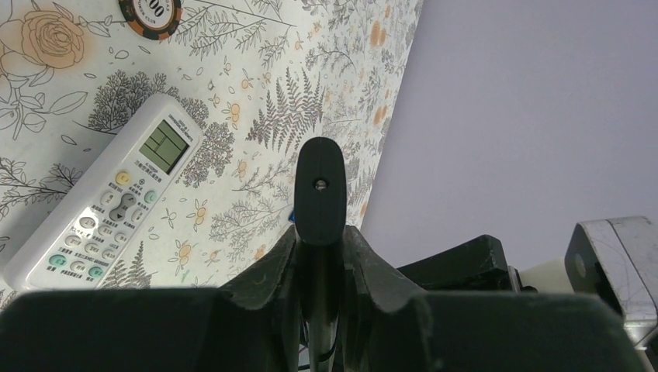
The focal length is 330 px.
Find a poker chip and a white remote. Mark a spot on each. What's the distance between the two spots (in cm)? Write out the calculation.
Poker chip: at (151, 15), depth ≈ 19.9 cm
White remote: at (67, 256), depth ≈ 17.8 cm
Gap in the image plane ≈ 14.5 cm
Depth gap = 19.9 - 17.8 = 2.1 cm
Straight-line distance = √(gap in the image plane² + depth gap²) = √(14.5² + 2.1²) = 14.7 cm
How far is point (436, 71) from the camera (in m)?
0.753
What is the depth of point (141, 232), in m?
0.245
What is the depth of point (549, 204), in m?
0.698
